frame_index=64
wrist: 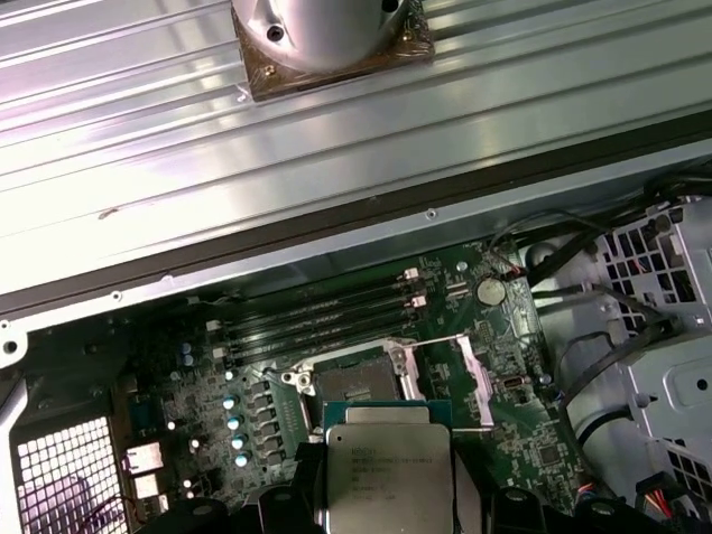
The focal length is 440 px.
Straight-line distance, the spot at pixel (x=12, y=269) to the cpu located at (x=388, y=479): 0.381 m.
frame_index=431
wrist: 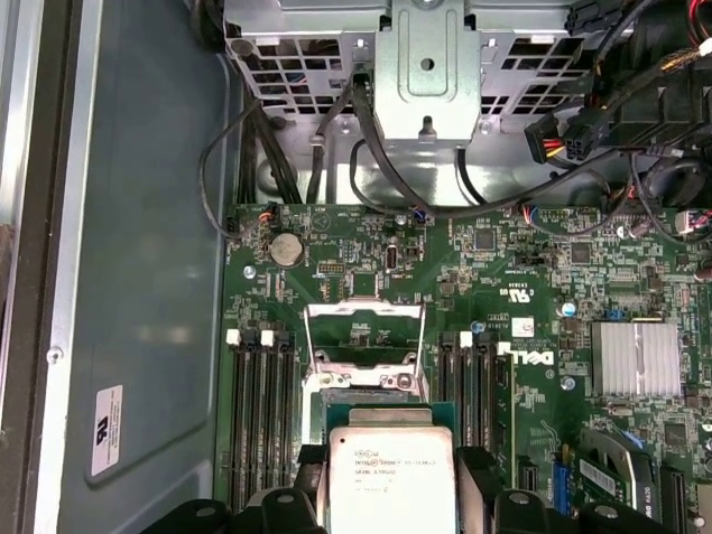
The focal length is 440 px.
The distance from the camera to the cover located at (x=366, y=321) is 0.273 m.
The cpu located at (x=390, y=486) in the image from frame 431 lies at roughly 0.144 m from the camera.
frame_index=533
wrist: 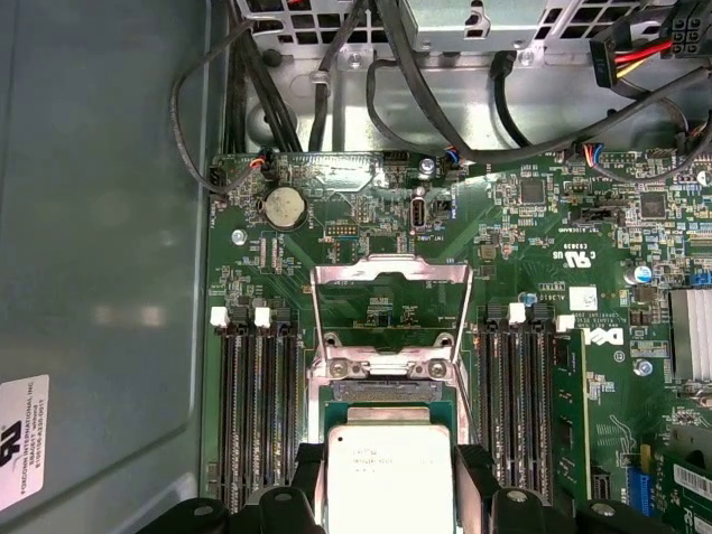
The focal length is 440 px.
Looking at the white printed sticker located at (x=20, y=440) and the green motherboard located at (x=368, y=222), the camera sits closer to the white printed sticker.
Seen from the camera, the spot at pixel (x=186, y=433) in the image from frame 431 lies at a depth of 0.234 m.
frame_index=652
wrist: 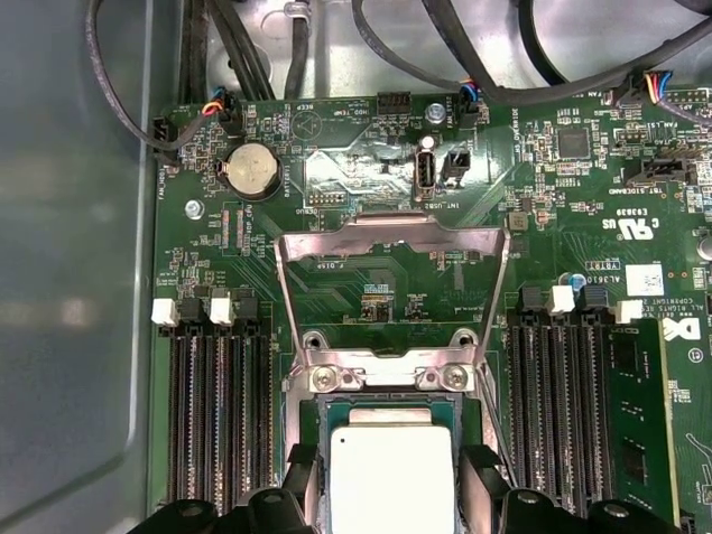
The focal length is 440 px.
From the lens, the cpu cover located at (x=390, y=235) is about 0.114 m away.
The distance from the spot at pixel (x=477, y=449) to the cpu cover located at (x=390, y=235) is 0.075 m.
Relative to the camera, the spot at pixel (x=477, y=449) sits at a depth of 0.137 m.
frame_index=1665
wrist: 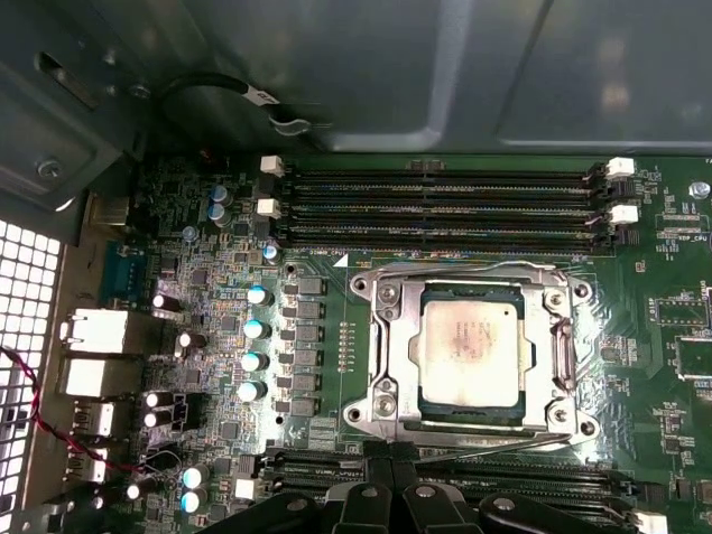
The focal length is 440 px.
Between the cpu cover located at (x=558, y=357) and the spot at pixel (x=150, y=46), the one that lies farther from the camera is the cpu cover located at (x=558, y=357).
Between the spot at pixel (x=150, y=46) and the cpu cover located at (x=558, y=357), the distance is 0.189 m.
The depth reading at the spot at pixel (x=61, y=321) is 0.173 m.
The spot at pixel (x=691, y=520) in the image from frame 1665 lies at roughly 0.166 m from the camera.
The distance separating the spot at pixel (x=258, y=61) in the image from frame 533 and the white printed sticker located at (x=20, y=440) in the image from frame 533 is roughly 0.205 m.
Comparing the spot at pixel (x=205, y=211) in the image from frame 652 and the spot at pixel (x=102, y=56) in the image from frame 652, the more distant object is the spot at pixel (x=205, y=211) in the image from frame 652.
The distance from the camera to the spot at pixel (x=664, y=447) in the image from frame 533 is 0.186 m.
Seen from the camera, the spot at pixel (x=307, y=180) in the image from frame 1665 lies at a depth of 0.205 m.
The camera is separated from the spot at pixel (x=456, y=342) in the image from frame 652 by 0.161 m.
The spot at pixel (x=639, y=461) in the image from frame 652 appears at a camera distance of 0.135 m.
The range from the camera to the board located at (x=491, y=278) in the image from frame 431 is 0.272 m.
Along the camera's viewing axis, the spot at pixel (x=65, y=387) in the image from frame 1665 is 0.171 m out.
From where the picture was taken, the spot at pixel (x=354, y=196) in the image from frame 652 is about 0.171 m away.
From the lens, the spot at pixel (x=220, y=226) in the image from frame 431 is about 0.256 m away.
